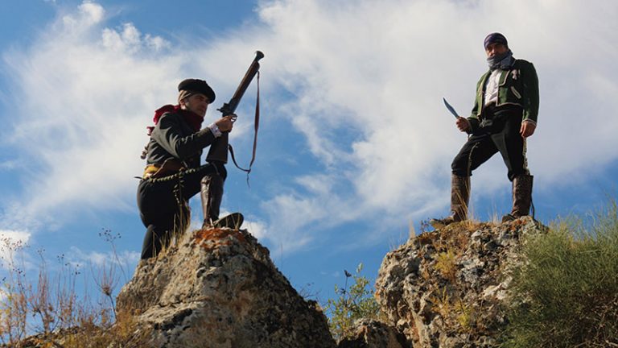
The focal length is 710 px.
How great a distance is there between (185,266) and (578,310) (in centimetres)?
349

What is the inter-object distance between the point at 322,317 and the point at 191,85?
2.94 metres

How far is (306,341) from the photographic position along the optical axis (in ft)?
21.3

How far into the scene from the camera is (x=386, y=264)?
7844 millimetres

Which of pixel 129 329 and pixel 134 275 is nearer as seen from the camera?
pixel 129 329

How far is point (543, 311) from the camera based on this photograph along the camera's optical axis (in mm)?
6199

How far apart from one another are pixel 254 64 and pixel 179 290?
2.84 meters

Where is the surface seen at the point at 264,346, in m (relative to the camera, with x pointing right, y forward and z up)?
(-0.39, 6.22, -1.50)

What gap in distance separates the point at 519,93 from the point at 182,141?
12.3 feet

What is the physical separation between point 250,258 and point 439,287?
6.34ft

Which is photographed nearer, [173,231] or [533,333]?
[533,333]

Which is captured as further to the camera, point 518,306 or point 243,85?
point 243,85

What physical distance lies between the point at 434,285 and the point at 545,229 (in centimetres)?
123

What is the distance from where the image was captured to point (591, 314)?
6020 millimetres

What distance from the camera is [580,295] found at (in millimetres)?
6102

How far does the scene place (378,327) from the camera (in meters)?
6.89

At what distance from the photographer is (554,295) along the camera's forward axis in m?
6.18

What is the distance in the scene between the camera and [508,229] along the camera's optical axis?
7340 mm

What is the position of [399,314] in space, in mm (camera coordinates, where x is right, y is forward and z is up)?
(945, 7457, -1466)

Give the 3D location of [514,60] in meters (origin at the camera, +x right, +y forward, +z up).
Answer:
(2.37, 8.22, 1.30)

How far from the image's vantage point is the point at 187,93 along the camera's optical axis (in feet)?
25.9
